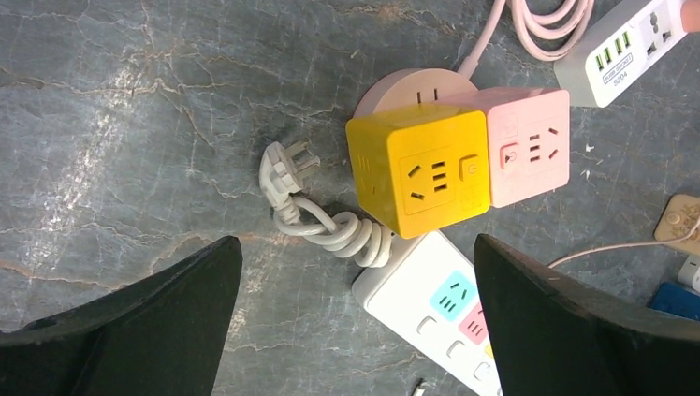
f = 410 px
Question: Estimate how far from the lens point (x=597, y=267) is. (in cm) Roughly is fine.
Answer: About 42 centimeters

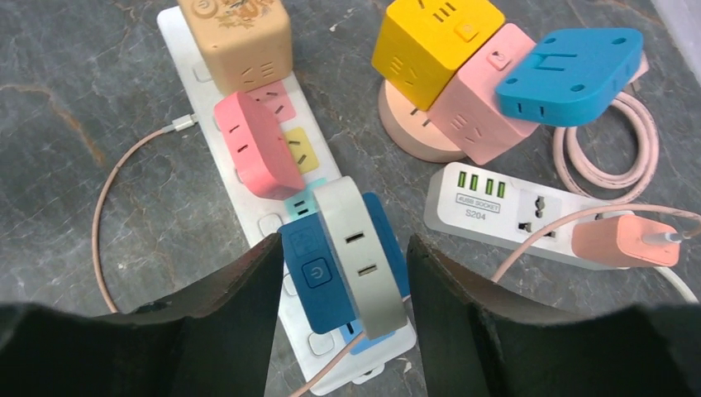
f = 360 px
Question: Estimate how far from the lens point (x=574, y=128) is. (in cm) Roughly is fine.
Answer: About 30 centimeters

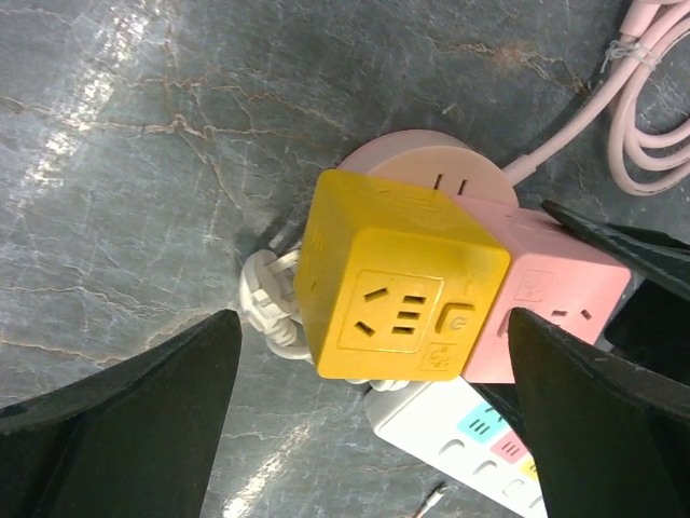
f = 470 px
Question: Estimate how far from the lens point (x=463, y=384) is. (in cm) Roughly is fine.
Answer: About 27 centimeters

